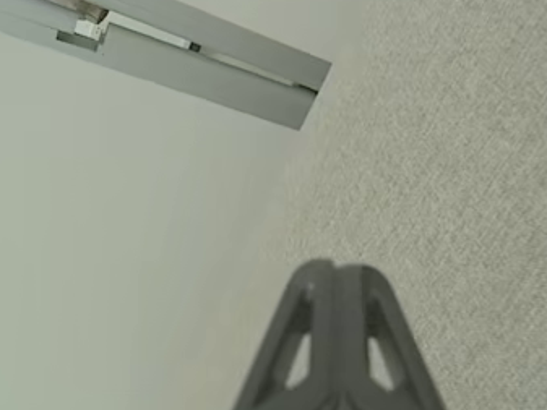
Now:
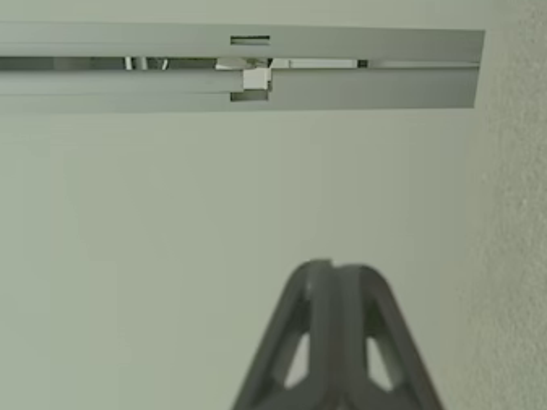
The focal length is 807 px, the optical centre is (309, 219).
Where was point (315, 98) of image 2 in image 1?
[143, 67]
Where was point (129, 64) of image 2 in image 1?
out of view
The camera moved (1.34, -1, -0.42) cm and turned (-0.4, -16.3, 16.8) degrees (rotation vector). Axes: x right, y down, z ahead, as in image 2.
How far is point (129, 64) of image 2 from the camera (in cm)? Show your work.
Match in image 1: out of view, so can't triangulate
Estimated depth ≈ 61.7 cm
